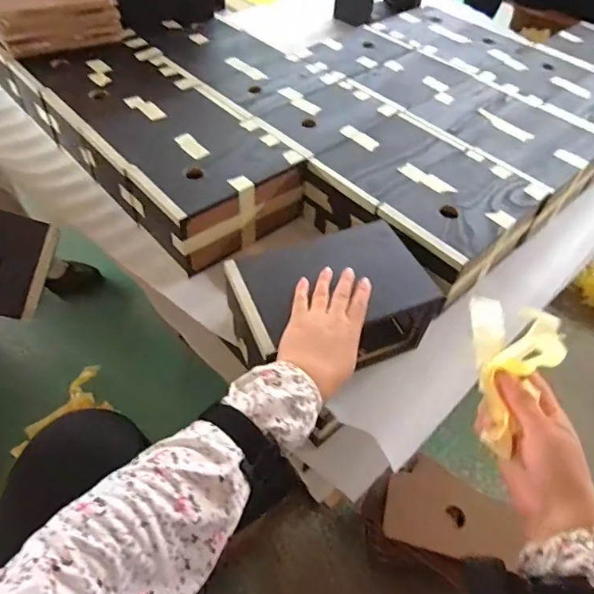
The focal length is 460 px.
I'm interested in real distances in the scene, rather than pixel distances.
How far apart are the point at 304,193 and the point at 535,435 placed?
471 millimetres

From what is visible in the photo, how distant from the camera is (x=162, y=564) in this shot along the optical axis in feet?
0.993

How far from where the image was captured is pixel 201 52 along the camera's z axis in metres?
0.879

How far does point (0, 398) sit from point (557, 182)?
116.1 centimetres

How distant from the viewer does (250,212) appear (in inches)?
25.85

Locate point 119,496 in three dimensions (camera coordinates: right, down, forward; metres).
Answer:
(-0.115, 0.128, 0.304)

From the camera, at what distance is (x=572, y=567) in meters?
0.327

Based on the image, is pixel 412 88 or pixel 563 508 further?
pixel 412 88

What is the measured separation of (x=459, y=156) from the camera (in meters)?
0.697

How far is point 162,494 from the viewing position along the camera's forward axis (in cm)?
31.2

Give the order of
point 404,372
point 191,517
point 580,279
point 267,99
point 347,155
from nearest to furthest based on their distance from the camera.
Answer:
1. point 191,517
2. point 404,372
3. point 347,155
4. point 267,99
5. point 580,279

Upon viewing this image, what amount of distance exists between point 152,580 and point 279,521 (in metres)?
0.555

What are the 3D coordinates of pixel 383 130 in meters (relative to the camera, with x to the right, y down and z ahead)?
(0.138, -0.266, 0.729)

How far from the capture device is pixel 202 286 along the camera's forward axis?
2.134 ft

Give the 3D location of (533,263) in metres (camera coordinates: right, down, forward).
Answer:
(0.355, -0.053, 0.699)

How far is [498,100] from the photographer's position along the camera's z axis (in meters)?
0.806

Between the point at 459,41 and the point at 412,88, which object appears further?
the point at 459,41

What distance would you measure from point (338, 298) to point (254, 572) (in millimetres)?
553

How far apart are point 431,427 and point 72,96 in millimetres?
723

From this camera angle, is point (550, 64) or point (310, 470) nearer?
point (310, 470)

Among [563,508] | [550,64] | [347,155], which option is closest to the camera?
[563,508]

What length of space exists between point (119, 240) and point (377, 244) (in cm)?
40.2

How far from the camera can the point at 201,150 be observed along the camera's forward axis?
0.664 metres
